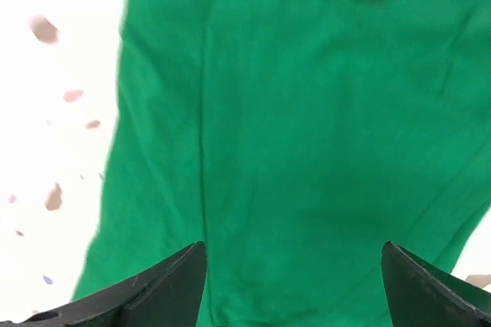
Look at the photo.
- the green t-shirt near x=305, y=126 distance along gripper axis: 8 centimetres
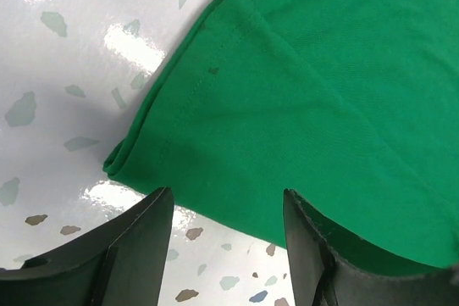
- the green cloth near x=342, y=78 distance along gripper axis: 10 centimetres
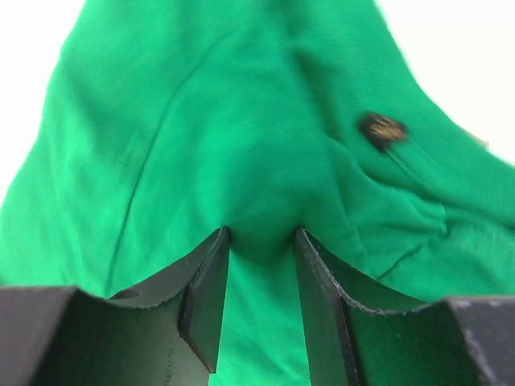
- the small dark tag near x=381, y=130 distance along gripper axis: 2 centimetres
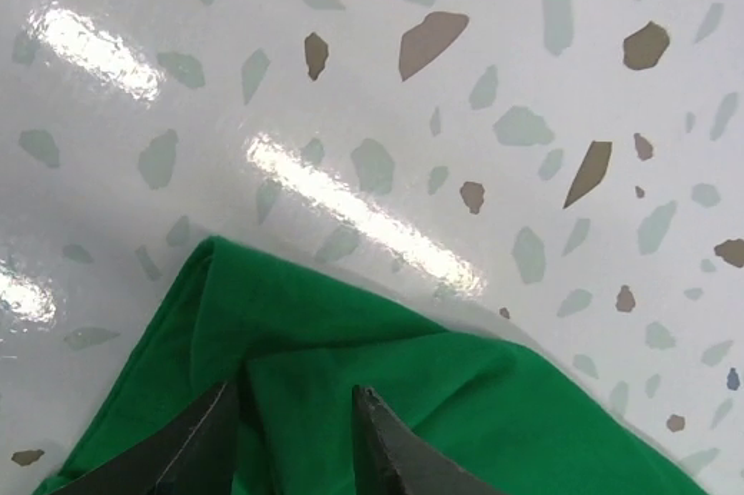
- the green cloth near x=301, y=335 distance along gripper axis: 3 centimetres
